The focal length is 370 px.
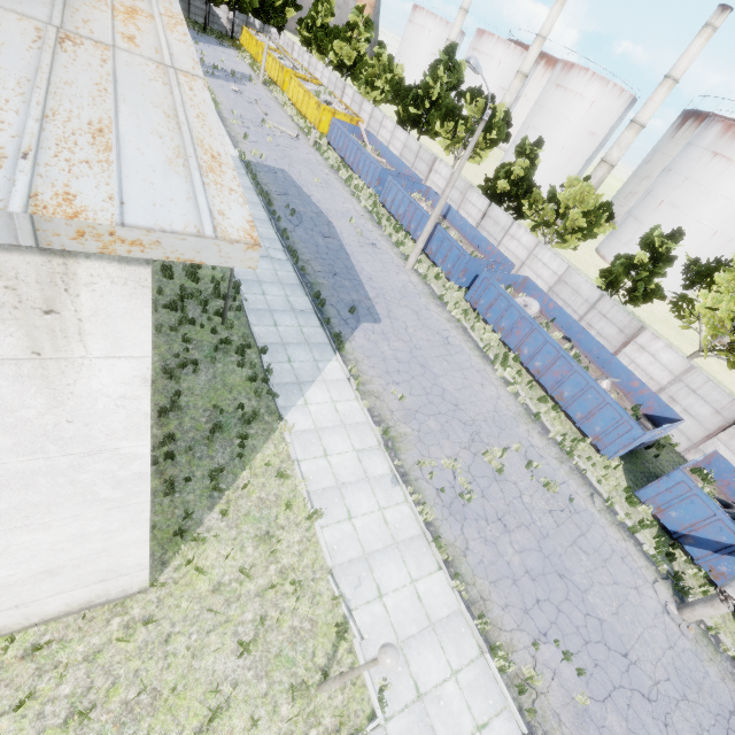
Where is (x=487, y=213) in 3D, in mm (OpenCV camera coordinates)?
(9725, -12517, 29781)

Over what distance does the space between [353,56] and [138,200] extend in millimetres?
62531

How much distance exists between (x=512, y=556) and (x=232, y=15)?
85.6m

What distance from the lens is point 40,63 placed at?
2672 mm

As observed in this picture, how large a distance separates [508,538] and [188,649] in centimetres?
917

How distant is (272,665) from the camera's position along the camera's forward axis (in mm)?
7328

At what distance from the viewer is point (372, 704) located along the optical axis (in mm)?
7484

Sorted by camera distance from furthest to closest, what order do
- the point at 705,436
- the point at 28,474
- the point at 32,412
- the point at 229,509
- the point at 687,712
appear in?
the point at 705,436 > the point at 687,712 > the point at 229,509 > the point at 28,474 > the point at 32,412

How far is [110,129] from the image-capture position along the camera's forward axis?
8.32ft

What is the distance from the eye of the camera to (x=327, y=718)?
7.09 m

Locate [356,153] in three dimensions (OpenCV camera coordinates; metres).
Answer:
(-0.98, -19.18, 32.91)

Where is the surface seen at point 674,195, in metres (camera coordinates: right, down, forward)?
(36.05, -20.15, 43.12)

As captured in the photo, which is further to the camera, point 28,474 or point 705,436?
point 705,436

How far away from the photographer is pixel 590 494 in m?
14.7

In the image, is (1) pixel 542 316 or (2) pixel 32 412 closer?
(2) pixel 32 412

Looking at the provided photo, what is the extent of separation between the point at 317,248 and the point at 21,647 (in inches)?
731

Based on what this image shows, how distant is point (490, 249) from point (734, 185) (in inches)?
1380

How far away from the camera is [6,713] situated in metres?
5.71

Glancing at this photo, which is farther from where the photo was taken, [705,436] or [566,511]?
[705,436]

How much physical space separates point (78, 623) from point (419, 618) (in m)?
7.09

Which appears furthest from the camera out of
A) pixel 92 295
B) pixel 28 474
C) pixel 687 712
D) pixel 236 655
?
pixel 687 712

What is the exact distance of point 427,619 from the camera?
356 inches

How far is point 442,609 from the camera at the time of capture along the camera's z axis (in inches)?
367
